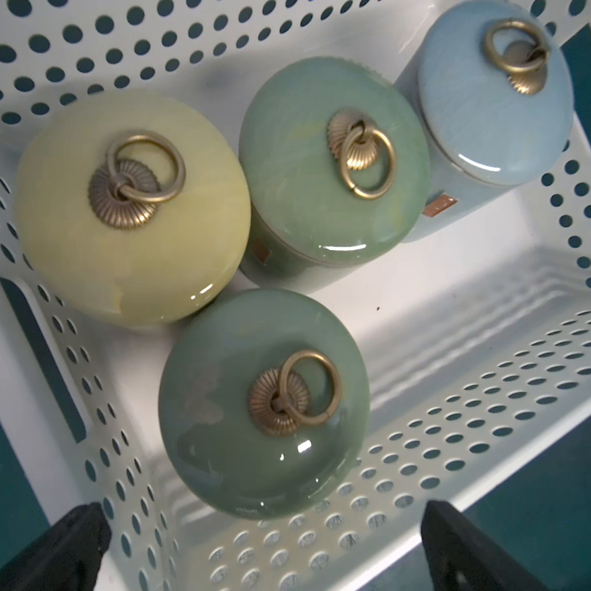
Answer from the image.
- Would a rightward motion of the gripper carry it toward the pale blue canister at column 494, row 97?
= Yep
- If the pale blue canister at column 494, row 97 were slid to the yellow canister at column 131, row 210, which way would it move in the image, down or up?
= down
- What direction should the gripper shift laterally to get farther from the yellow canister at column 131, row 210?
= right
